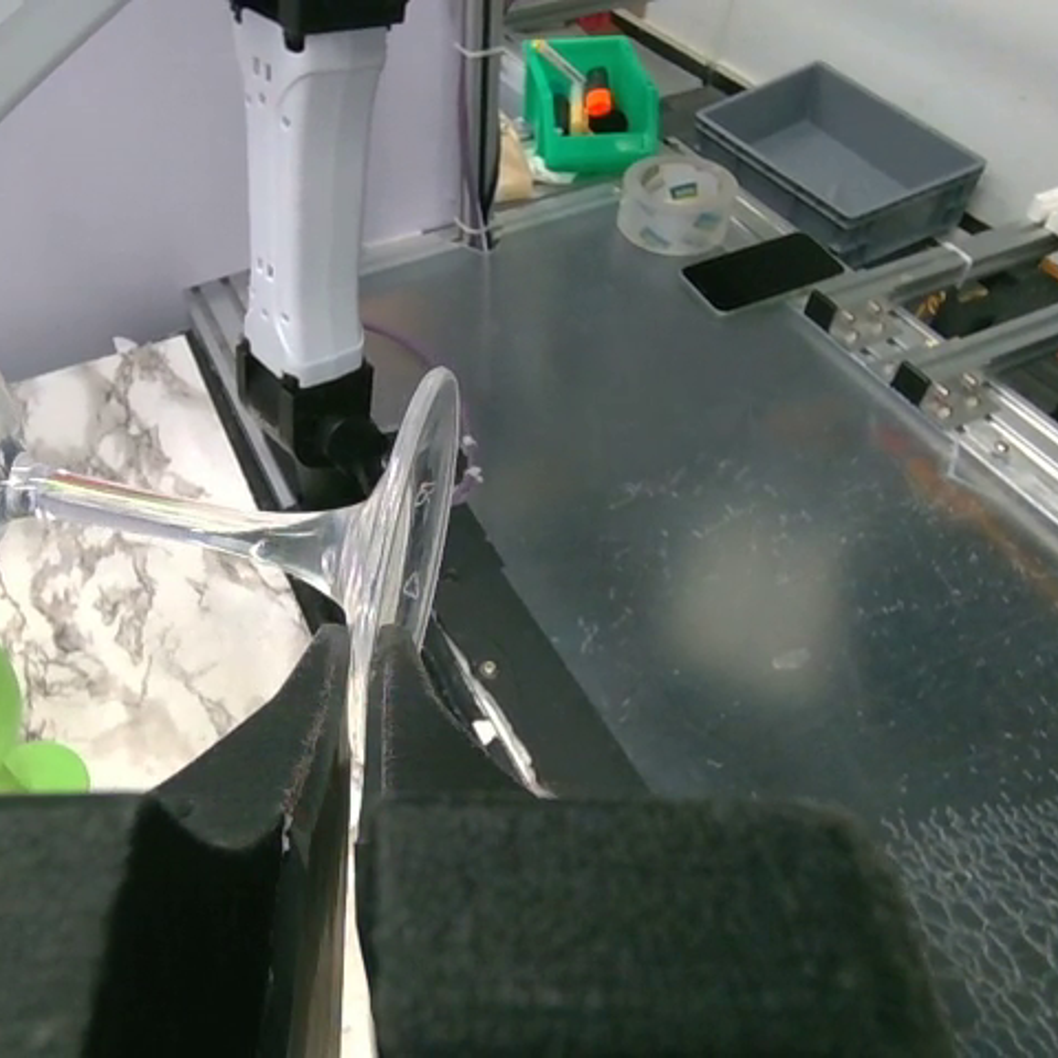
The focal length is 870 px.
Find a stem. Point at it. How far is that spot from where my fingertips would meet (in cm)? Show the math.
Where the fingertips would meet: at (367, 649), depth ≈ 14.9 cm
Stem: at (298, 545), depth ≈ 15.2 cm
Forward = object depth - fingertip depth = 15.2 - 14.9 = 0.3 cm
Right of the fingertips ≈ -1.2 cm
Down from the fingertips ≈ -1.8 cm
Total distance = √(forward² + right² + down²) = √(0.3² + (-1.2)² + (-1.8)²) = 2.2 cm
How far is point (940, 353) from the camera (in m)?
0.71
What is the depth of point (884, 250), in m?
2.19
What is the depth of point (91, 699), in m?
0.56
